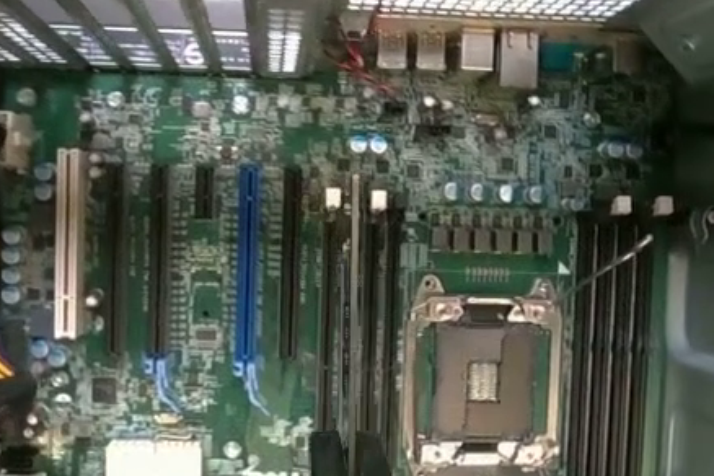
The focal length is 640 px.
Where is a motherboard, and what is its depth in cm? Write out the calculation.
Location: (250, 264)
Edges: (3, 316), (579, 291)
Apparent span = sqrt((579 - 3)^2 + (316 - 291)^2) = 577 px
Physical span ≈ 27.8 cm
Distance from the camera = focal length * physical span / apparent span = 640 * 27.8 / 577 = 30.8 cm
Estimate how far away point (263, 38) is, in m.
0.240
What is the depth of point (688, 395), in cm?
30.1
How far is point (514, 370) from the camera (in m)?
0.313
